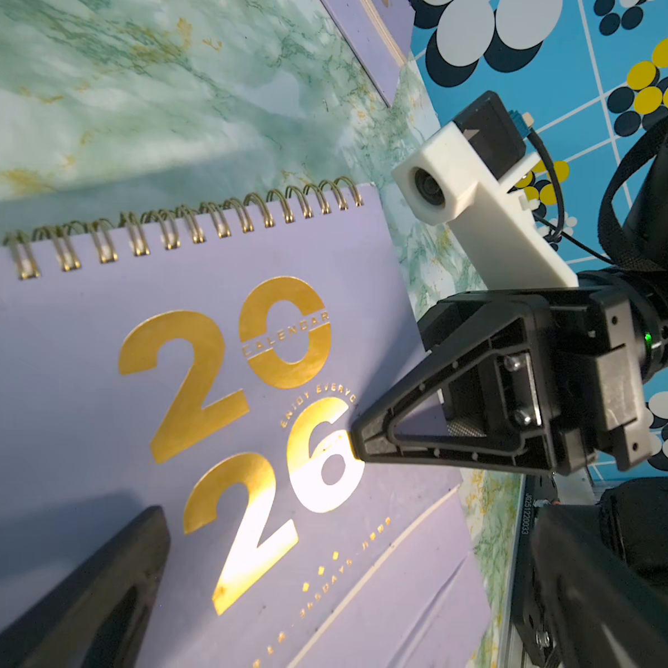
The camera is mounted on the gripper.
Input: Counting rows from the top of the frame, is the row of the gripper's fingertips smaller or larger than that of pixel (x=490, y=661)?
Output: Smaller.
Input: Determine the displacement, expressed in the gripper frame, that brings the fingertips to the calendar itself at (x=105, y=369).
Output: 6.6 centimeters left; 2.9 centimeters up; 2.3 centimeters forward.
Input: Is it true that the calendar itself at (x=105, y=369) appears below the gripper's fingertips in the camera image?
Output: No.
